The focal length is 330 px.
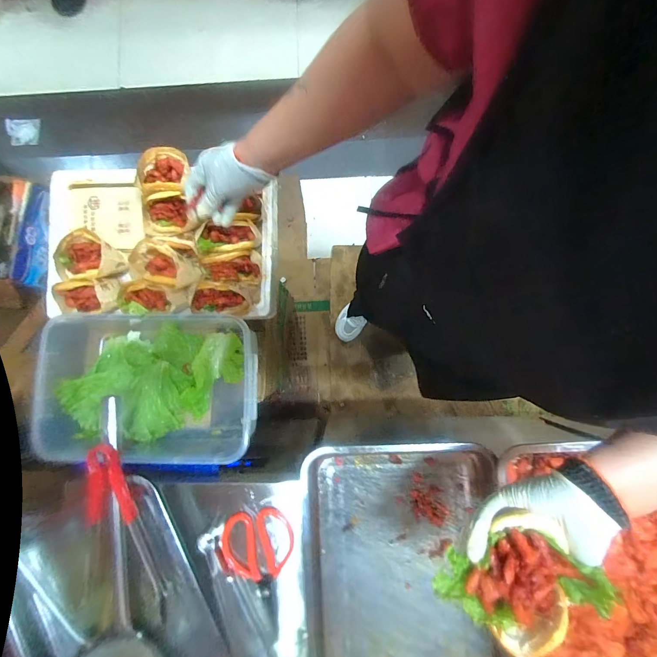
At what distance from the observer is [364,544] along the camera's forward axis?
1.714ft

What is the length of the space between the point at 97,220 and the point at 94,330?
224mm

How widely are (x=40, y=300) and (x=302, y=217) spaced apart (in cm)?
116.5

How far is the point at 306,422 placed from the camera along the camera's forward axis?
1260mm

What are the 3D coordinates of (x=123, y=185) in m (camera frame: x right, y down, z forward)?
(-0.416, -0.290, 0.666)

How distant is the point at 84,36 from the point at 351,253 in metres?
1.486

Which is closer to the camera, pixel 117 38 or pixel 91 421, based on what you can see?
pixel 91 421

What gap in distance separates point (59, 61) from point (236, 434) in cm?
187.8

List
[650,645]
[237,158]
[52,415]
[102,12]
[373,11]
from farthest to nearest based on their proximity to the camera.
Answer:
[102,12], [52,415], [650,645], [237,158], [373,11]

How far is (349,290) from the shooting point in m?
1.388

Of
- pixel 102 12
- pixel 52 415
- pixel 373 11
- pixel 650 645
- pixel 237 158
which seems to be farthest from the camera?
pixel 102 12

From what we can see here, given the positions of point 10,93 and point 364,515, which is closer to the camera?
point 364,515

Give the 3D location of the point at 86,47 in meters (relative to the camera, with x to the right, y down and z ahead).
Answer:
(-1.062, -1.235, 1.439)

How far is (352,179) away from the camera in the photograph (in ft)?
4.593

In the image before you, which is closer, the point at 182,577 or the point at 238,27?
the point at 182,577

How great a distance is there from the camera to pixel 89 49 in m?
1.451

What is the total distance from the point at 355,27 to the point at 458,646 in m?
0.838

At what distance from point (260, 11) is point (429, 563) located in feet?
6.624

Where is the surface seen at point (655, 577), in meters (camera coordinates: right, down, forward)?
(0.460, 0.350, 0.461)

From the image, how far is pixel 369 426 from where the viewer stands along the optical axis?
4.297 feet

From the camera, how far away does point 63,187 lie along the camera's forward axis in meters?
0.673

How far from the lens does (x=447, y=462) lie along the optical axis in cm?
51.2

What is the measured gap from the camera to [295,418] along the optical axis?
127.2 cm
